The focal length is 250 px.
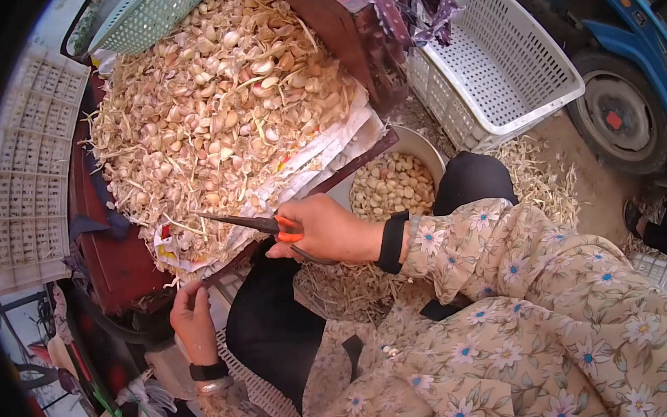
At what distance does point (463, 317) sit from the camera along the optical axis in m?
0.21

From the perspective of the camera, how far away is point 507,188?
0.870 ft

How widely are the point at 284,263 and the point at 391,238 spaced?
0.41 m

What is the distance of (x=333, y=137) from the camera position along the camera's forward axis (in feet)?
1.16

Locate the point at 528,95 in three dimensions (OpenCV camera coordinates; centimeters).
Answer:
(63.1, -39.8, 58.5)

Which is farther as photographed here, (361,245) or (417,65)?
(417,65)

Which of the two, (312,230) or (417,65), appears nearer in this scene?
(312,230)

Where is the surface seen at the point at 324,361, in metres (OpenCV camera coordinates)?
(-0.022, 0.256, 0.367)

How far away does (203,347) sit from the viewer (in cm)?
27.0

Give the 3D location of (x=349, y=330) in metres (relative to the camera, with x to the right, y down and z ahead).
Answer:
(0.024, 0.209, 0.398)

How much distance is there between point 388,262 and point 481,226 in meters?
0.11

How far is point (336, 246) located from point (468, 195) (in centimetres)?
16.7

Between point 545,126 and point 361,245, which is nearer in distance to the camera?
point 361,245

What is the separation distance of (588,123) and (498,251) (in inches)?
34.60

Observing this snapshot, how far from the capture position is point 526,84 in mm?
564

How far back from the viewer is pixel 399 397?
16.4cm

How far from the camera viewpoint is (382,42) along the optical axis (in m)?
0.19

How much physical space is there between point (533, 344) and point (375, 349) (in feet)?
0.74

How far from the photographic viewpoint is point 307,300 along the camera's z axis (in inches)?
30.28

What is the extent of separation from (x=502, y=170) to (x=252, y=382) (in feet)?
1.60

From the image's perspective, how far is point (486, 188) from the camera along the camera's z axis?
0.26 meters
